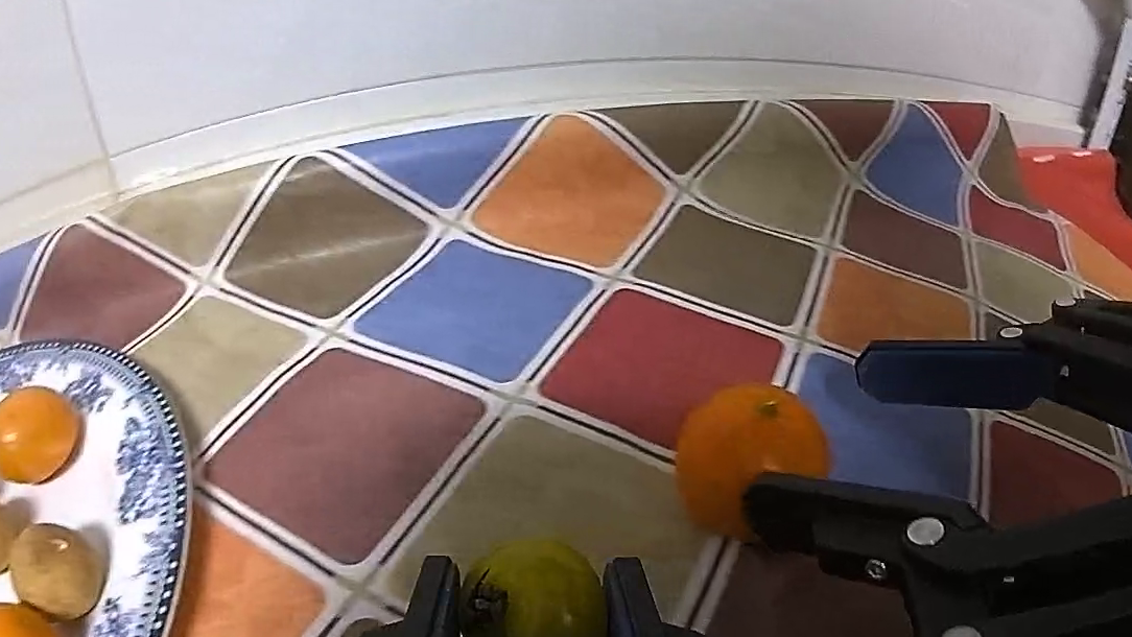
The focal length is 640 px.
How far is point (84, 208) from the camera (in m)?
0.226
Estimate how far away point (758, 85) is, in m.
0.291
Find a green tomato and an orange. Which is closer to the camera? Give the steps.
Green tomato: pixel (535, 615), depth ≈ 10.8 cm
Orange: pixel (747, 451), depth ≈ 14.8 cm
Comparison: 10.8 < 14.8
Answer: green tomato
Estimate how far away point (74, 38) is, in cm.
18.3
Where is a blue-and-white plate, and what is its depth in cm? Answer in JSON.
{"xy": [141, 434], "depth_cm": 17.7}
